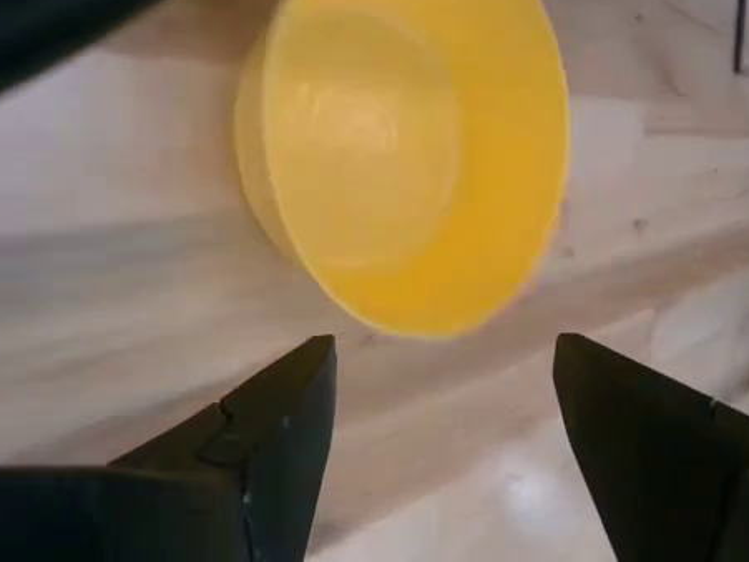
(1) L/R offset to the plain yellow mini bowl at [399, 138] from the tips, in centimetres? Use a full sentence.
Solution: The left-right offset of the plain yellow mini bowl at [399, 138] with respect to the end effector is 1 cm to the left.
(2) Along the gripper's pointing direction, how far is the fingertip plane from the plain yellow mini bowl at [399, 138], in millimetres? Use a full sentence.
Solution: Projected onto the approach axis, the distance from the fingertips to the plain yellow mini bowl at [399, 138] comes to 104 mm.
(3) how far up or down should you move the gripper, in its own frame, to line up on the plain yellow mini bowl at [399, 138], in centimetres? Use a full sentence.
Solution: The up/down offset of the plain yellow mini bowl at [399, 138] from the tool axis, in gripper coordinates, is 3 cm up.
